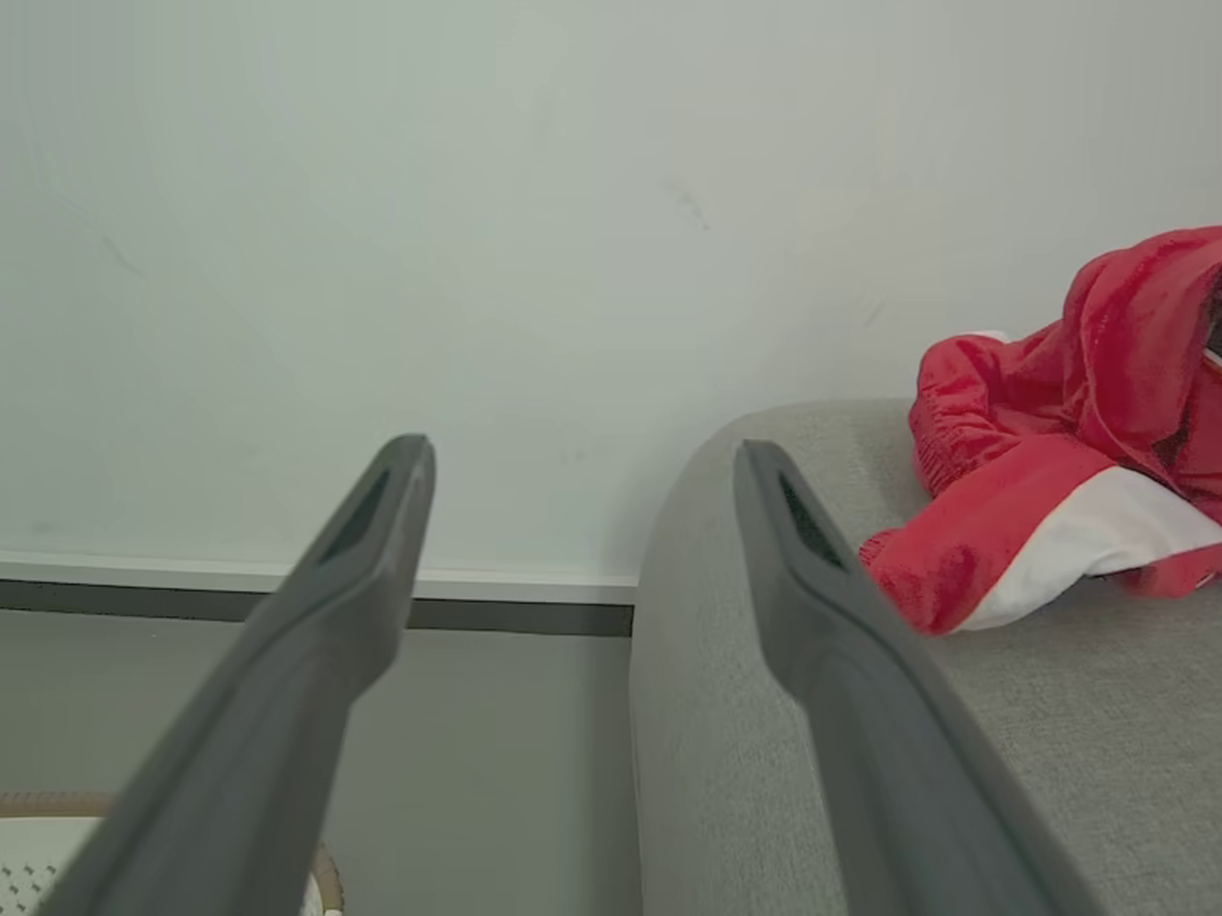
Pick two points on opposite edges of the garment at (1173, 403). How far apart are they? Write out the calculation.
Real size ≈ 13.7 cm
Endpoints: (1168, 595), (1178, 231)
Apparent size = √((1178 - 1168)² + (595 - 231)²) = 364 px
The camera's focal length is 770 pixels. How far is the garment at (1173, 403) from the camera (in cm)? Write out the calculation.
Distance = focal length × real size / apparent size = 770 × 13.7 / 364 = 29.0 cm
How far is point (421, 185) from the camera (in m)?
0.559
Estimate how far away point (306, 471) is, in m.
0.675
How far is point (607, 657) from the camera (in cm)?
73.8
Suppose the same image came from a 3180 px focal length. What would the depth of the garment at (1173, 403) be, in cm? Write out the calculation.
Distance = focal length × real size / apparent size = 3180 × 13.7 / 364 = 119.7 cm
